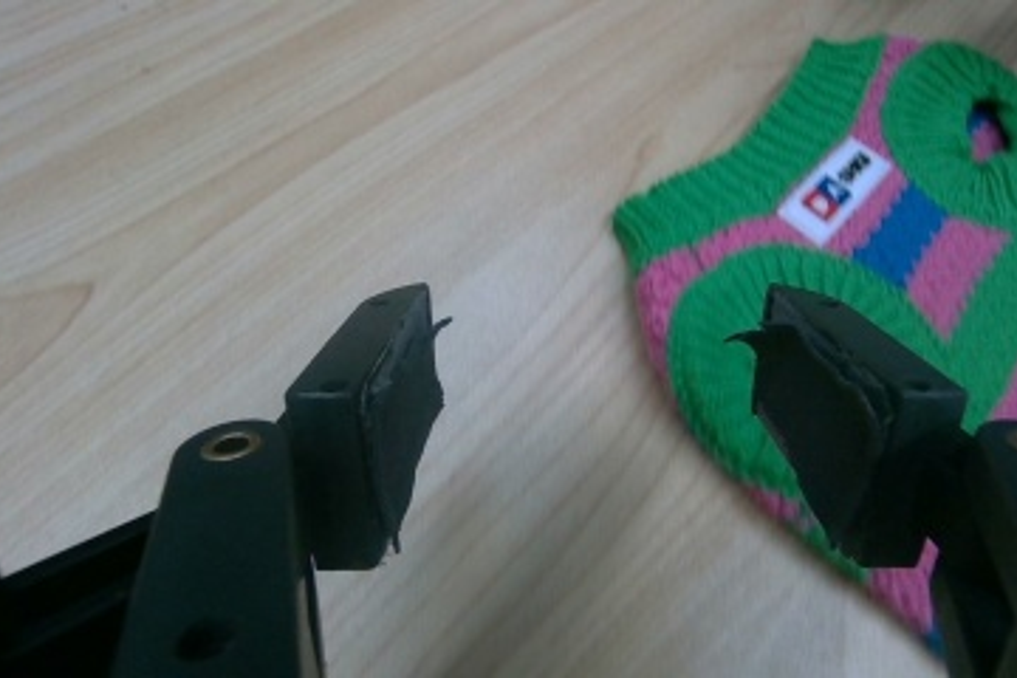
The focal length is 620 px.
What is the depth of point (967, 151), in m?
0.175
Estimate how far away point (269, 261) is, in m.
0.148
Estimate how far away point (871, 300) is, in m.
0.148
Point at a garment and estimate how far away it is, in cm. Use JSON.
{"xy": [964, 218], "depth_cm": 16.4}
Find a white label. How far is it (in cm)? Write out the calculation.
Position in the image: (817, 207)
Edges: (815, 170), (855, 210)
Size in pixels = √((855 − 815)² + (210 − 170)²) = 57 px
Physical size ≈ 1.5 cm
Distance from the camera = focal length × physical size ÷ size in pixels = 620 × 1.5 ÷ 57 = 16.3 cm
